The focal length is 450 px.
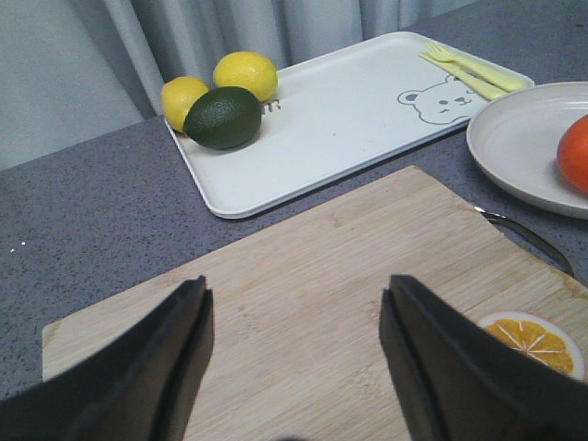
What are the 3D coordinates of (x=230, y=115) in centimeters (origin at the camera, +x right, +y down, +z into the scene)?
(-6.6, -10.8, 46.3)

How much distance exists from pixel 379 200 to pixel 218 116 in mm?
192

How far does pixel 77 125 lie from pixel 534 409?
0.61m

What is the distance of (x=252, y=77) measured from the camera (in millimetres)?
533

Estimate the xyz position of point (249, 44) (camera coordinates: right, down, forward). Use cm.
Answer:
(-6.2, -24.6, 62.5)

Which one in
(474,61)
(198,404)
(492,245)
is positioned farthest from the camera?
(474,61)

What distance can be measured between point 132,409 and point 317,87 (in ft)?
1.82

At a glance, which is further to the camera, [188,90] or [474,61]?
[474,61]

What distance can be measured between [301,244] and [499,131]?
235 millimetres

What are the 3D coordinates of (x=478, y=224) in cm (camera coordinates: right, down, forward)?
(13.8, 0.3, 34.3)

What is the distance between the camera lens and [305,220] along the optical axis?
1.247 feet

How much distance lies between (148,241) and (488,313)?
28.4 centimetres

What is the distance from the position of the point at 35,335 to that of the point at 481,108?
43.4 centimetres

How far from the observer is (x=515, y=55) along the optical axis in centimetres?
57.1

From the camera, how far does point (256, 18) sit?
60.0 cm

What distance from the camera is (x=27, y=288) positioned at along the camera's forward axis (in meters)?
0.39

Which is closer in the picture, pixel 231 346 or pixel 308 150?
pixel 231 346

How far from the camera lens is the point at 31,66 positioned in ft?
1.67

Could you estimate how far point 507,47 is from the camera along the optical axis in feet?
1.94

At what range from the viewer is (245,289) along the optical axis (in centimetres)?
33.3

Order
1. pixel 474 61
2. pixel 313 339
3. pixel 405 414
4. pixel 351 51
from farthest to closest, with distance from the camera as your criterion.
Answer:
pixel 351 51 > pixel 474 61 > pixel 313 339 > pixel 405 414

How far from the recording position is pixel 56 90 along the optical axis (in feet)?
1.75

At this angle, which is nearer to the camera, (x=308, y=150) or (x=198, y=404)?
(x=198, y=404)
